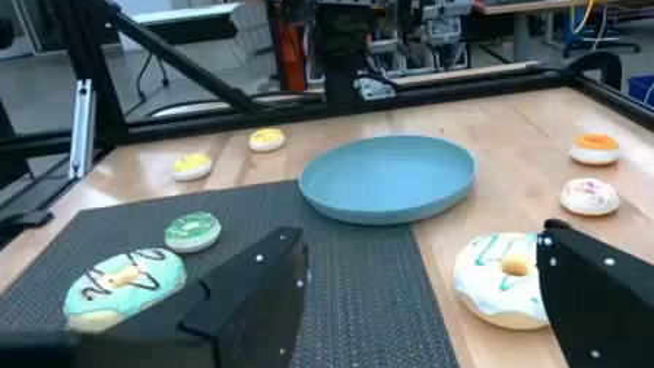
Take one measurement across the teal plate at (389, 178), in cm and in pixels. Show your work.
Actual span: about 17.7 cm
Opposite edges: (299, 180), (472, 180)
Apparent span = 472 - 299 = 173 px
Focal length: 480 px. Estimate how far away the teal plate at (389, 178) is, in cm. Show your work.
Distance = focal length * actual span / apparent span = 480 * 17.7 / 173 = 49.1 cm
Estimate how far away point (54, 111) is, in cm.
312.8
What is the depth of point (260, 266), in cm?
7.9
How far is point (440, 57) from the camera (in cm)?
254.2
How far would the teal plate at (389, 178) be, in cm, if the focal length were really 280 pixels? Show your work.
Distance = focal length * actual span / apparent span = 280 * 17.7 / 173 = 28.6 cm
